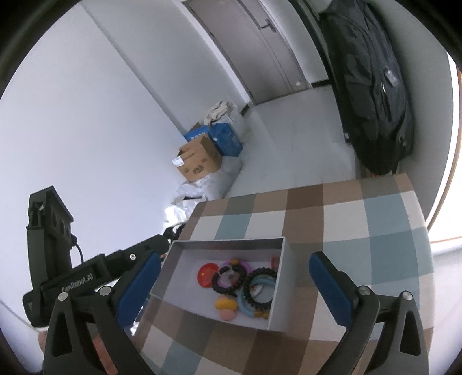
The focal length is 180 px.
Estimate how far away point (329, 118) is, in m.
1.17
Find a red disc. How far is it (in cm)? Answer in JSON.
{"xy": [207, 270], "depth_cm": 26.5}
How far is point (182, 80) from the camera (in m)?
1.32
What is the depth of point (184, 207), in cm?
111.1
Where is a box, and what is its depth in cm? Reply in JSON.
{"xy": [199, 158], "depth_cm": 110.9}
